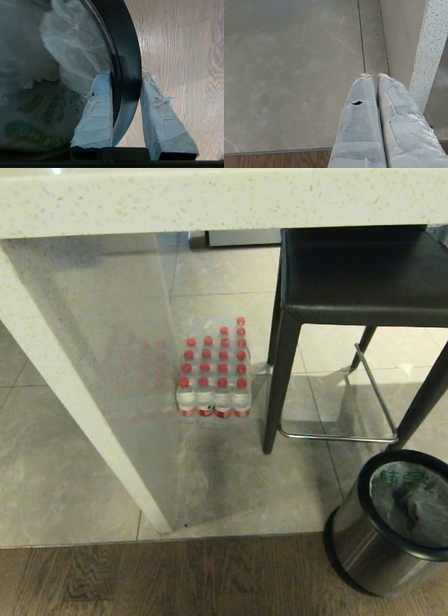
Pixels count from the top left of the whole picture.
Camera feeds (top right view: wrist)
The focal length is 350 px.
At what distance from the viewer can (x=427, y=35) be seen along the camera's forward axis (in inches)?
19.63

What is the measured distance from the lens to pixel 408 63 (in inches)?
23.82

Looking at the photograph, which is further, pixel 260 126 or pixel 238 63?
pixel 238 63

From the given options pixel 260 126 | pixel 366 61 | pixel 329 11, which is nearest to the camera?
pixel 260 126

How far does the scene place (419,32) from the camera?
0.50 meters

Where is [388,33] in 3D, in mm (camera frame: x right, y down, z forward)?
(127, -121, 855)

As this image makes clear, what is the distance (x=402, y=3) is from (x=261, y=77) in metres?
0.42

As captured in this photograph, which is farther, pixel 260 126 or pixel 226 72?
pixel 226 72

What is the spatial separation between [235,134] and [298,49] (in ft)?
0.92

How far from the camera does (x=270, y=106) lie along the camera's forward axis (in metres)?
0.84

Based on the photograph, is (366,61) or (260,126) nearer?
(260,126)

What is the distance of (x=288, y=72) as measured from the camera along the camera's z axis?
2.940 ft

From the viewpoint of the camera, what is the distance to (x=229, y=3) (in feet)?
3.44

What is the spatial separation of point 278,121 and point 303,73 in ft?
0.48

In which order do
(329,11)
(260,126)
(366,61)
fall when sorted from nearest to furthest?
(260,126) → (366,61) → (329,11)

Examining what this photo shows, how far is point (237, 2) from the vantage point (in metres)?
1.05

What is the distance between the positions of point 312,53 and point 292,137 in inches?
9.67

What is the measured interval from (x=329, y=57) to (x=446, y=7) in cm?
48.7

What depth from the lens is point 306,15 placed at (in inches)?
39.51

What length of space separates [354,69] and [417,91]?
0.29 m

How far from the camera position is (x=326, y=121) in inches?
31.88

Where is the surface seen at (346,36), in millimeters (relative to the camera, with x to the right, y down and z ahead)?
(27, -127, 952)

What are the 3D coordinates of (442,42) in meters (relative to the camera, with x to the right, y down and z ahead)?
(0.157, -0.060, 0.516)
